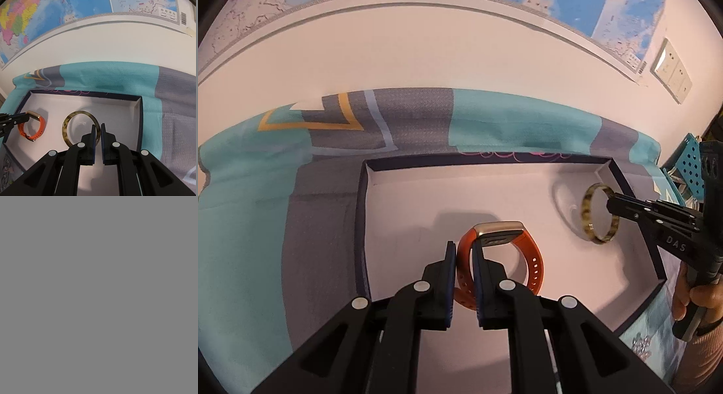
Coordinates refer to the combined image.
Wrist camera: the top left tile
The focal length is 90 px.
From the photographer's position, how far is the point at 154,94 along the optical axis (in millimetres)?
193

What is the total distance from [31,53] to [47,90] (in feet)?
0.605

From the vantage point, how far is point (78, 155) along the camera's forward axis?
0.061m

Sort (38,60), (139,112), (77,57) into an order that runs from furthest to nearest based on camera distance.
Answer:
(38,60) > (77,57) > (139,112)

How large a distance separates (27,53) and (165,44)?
1.340 feet

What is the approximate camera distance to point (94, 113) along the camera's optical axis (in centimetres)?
16.8

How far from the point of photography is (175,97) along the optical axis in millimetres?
167

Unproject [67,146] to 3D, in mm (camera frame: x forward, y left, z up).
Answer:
(135, 52, -81)

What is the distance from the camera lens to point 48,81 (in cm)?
29.3

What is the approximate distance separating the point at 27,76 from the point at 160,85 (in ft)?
1.543

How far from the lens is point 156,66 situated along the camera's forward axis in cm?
16.5

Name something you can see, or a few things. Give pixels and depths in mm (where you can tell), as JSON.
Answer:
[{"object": "tortoiseshell bangle", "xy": [65, 125]}, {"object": "box", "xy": [141, 120], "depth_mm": 114}]

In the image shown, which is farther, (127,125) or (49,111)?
(49,111)

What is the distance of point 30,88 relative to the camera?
1.022 ft

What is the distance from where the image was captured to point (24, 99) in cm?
21.1

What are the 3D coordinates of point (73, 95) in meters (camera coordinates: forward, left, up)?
(0.185, 0.051, 0.006)

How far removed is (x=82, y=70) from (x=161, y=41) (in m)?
0.196

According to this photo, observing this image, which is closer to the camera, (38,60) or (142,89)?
(142,89)
